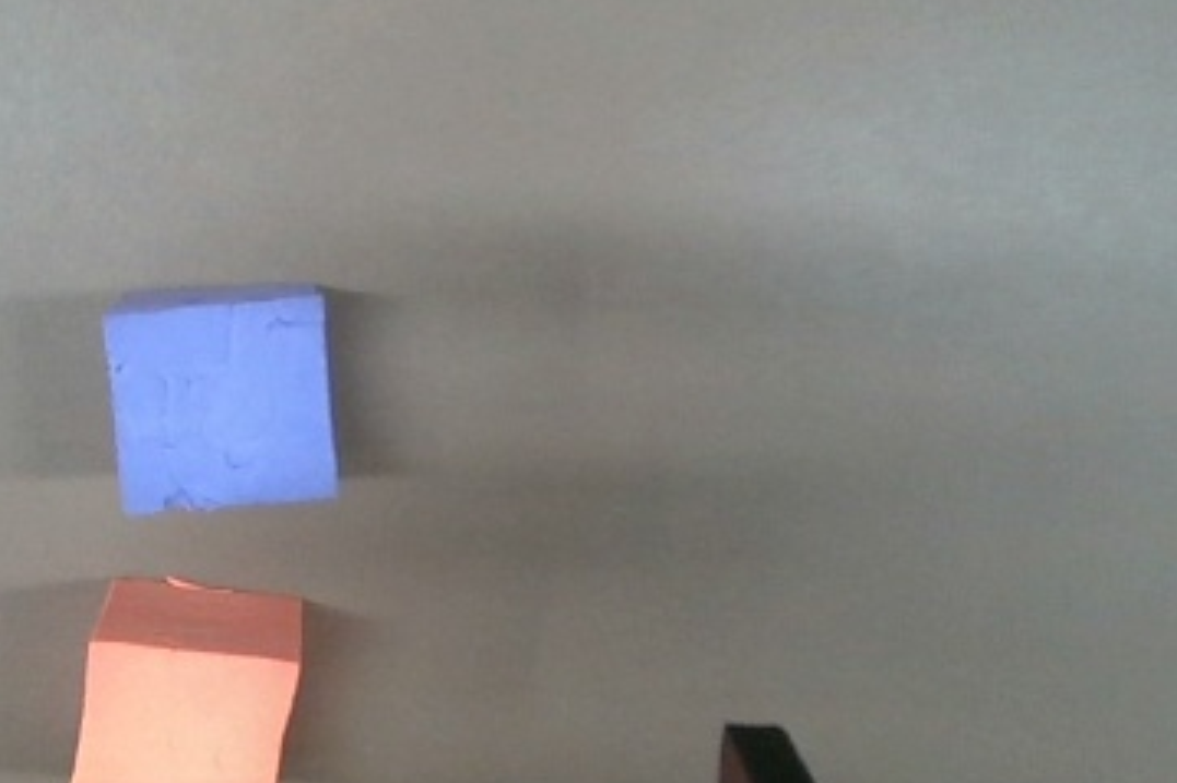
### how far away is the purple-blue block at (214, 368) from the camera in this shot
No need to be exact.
36 cm.

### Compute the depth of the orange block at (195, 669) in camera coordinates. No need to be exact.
37 cm.

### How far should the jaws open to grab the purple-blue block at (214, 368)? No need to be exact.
6 cm.

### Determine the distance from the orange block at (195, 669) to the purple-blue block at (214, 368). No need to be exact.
9 cm.

